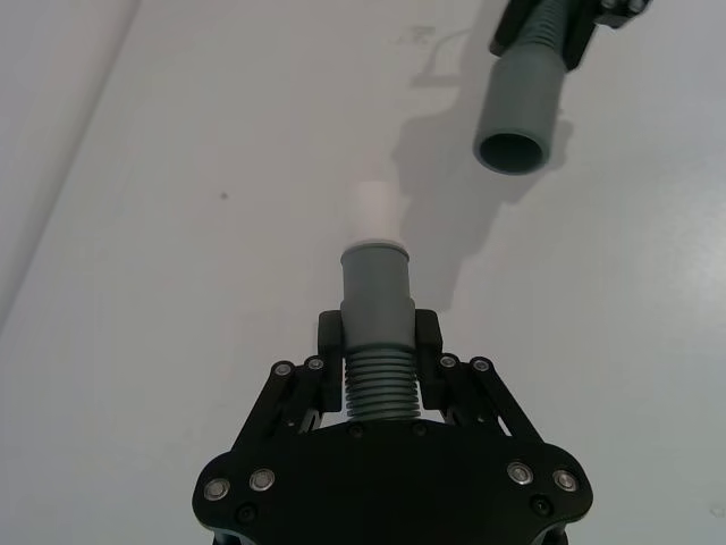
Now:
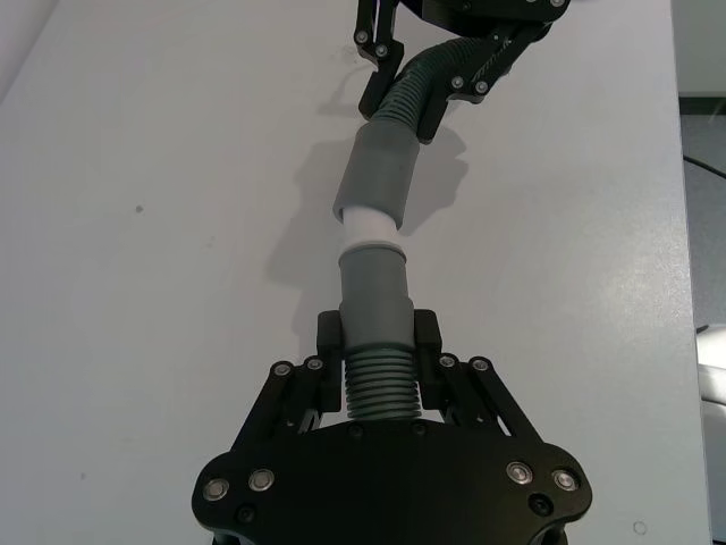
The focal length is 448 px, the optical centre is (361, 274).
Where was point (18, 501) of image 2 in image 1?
[139, 451]
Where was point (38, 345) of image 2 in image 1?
[144, 319]
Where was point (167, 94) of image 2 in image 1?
[245, 82]
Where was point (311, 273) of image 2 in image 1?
hidden
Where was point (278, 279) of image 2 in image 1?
hidden
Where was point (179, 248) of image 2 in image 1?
[263, 230]
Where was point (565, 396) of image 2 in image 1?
[645, 378]
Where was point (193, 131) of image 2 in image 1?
[271, 117]
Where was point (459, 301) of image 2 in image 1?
[535, 282]
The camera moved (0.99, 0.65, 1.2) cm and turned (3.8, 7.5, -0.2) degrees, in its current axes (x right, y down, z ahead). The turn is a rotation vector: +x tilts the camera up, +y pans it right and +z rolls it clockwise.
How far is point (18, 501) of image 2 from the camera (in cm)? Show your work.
In image 1: (139, 451)
Lens distortion: small
Without the rotation = (139, 451) rotated by (-3.8, -7.5, 0.2) degrees = (51, 501)
Shift in x = 51 - 18 = 33 px
Pixels from centre = 51 - 361 = -310 px
Depth = (focal length * move right - pixels from centre * move ahead) / shift = (448 * 0.99 - (-310) * 1.2) / 33 = (443.52 - (-372)) / 33 = 815.52 / 33 = 24.7 cm
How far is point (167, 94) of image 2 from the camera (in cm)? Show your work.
In image 1: (245, 82)
Lens distortion: small
Without the rotation = (245, 82) rotated by (-3.8, -7.5, 0.2) degrees = (185, 108)
Shift in x = 185 - 167 = 18 px
Pixels from centre = 185 - 361 = -176 px
Depth = (focal length * move right - pixels from centre * move ahead) / shift = (448 * 0.99 - (-176) * 1.2) / 18 = (443.52 - (-211.2)) / 18 = 654.72 / 18 = 36.4 cm
